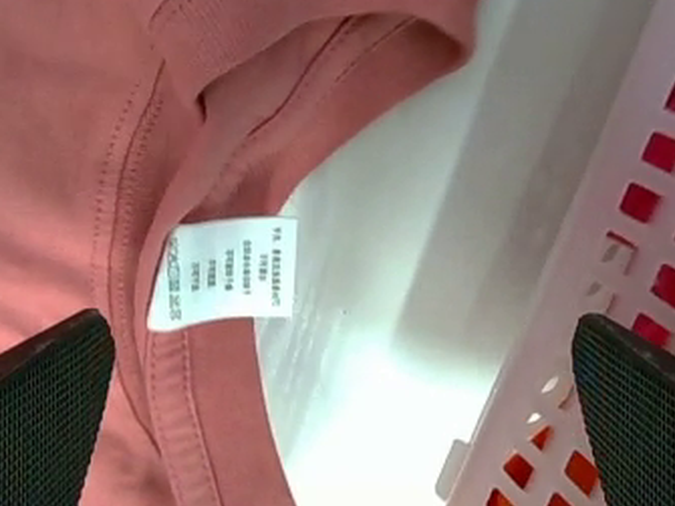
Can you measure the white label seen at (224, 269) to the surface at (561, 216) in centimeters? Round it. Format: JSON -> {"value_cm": 11}
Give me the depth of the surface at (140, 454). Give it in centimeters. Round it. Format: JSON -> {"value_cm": 22}
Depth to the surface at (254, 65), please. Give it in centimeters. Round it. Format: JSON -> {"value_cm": 18}
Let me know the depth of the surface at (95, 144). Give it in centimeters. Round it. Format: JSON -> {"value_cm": 18}
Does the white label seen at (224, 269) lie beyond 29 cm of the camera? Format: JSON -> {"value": false}
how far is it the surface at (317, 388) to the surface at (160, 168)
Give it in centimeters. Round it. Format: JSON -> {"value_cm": 8}
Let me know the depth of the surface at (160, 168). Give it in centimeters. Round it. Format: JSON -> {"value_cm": 18}
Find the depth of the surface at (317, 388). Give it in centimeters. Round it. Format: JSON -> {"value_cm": 23}
